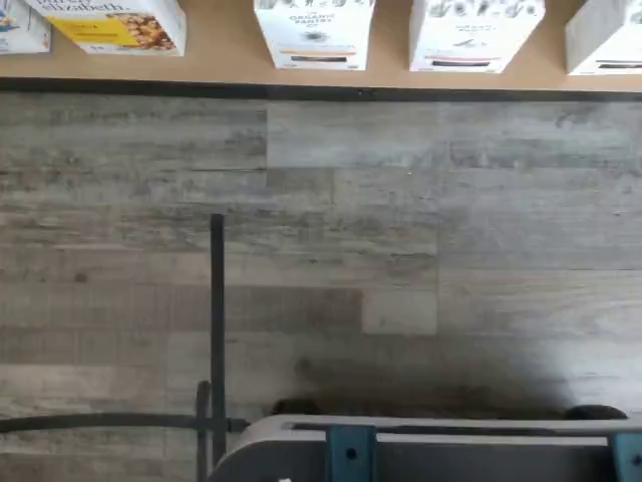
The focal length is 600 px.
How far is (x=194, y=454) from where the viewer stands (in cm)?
86.6

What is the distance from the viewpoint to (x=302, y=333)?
0.86 meters

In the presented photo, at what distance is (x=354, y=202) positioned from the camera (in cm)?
86.7

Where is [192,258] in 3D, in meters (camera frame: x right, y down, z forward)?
(-0.199, 0.009, 0.874)

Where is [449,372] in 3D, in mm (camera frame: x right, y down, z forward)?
(169, 168, 851)

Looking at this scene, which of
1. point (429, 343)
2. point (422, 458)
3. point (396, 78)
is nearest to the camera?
point (422, 458)

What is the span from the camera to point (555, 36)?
2.621 ft

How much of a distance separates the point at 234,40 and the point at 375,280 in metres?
0.38

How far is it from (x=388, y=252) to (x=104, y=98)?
0.47m

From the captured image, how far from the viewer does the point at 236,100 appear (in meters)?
0.88

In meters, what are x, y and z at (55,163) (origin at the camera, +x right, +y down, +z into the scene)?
(-0.400, -0.130, 0.890)

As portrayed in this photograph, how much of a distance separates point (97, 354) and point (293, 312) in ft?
0.95

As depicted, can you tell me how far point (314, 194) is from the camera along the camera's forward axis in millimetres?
870

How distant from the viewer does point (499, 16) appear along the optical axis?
0.62m

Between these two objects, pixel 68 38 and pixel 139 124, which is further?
pixel 139 124

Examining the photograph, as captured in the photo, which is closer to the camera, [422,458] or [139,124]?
[422,458]

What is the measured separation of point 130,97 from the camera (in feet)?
2.91

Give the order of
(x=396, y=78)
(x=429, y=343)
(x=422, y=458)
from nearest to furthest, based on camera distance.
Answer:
1. (x=422, y=458)
2. (x=396, y=78)
3. (x=429, y=343)

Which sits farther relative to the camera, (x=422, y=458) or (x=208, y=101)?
(x=208, y=101)

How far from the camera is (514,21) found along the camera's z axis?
2.056ft

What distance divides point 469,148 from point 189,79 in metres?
0.40

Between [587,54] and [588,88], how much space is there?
0.09m

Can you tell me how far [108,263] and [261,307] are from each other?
231 millimetres
